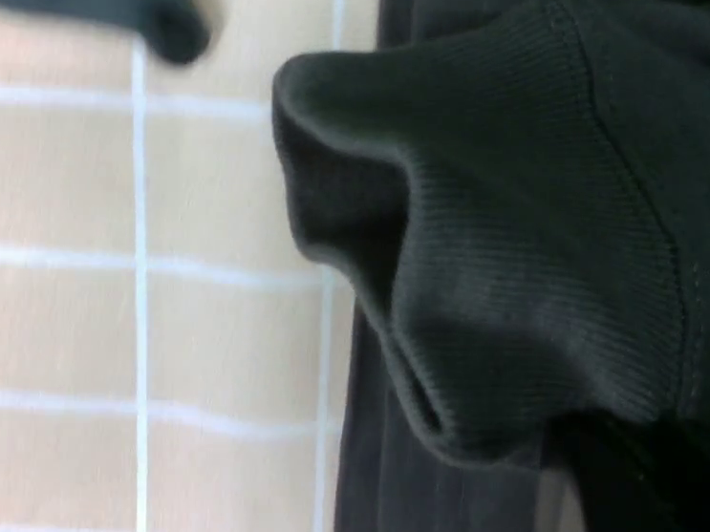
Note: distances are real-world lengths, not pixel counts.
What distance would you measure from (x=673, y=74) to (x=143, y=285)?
11.7 centimetres

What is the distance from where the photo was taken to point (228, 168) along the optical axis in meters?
0.187

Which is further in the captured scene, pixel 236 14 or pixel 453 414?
pixel 236 14

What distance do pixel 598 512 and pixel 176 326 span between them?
123 millimetres

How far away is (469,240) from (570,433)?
0.028 meters

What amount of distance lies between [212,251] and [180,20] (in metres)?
0.050

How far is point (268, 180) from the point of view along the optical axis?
18.8cm

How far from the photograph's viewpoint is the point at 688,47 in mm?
168

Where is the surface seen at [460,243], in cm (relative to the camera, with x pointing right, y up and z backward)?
(1.4, 0.3, -11.3)

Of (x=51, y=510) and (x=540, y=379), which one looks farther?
(x=51, y=510)

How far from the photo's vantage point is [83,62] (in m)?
0.180

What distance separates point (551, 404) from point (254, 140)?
0.321 feet

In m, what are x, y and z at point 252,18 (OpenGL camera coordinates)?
(-0.021, 0.051, -0.178)

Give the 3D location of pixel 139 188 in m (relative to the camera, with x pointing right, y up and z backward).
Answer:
(-0.048, 0.017, -0.188)

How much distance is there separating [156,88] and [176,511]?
103 mm

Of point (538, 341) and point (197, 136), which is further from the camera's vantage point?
point (197, 136)

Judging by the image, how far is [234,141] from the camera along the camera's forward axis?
185 millimetres

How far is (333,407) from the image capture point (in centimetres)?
20.4

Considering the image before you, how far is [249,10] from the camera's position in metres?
0.177

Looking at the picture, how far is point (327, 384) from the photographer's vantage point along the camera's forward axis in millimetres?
202

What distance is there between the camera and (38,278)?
19.4 centimetres
